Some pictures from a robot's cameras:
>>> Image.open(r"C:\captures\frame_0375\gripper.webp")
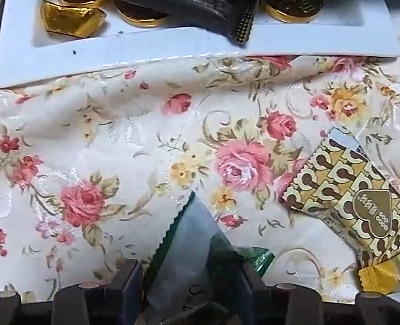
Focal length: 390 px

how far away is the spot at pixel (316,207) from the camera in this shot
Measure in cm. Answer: 17.7 centimeters
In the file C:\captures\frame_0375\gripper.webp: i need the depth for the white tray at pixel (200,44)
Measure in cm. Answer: 18.8 centimeters
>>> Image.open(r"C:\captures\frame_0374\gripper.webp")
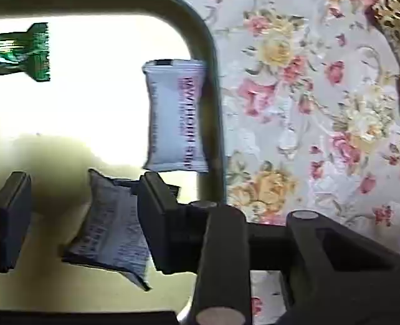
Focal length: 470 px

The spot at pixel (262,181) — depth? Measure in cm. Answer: 29.4 centimeters
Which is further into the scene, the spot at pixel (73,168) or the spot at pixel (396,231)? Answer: The spot at pixel (396,231)
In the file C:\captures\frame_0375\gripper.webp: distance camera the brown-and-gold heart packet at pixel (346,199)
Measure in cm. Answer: 17.1 centimeters
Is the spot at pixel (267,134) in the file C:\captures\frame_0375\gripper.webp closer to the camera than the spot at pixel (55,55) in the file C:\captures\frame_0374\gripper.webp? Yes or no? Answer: Yes
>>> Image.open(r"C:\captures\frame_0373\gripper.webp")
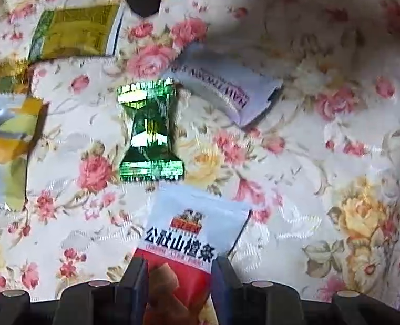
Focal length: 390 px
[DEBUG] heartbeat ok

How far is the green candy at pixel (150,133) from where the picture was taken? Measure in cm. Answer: 20.6 centimeters
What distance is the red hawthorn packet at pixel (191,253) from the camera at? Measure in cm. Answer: 18.0 centimeters
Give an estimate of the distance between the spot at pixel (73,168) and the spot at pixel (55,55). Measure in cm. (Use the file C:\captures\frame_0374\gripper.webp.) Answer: 6.6 centimeters
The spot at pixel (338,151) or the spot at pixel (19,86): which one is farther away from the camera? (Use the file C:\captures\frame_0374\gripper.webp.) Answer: The spot at pixel (338,151)
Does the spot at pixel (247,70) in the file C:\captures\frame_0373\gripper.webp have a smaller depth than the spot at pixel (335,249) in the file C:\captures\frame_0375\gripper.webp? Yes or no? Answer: No
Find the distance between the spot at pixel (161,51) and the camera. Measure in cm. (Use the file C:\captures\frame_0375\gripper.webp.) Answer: 18.6 centimeters
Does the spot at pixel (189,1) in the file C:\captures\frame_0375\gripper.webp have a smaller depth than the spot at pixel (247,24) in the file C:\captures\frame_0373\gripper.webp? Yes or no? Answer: Yes
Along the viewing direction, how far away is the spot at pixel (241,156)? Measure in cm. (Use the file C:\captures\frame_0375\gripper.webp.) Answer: 19.4 centimeters
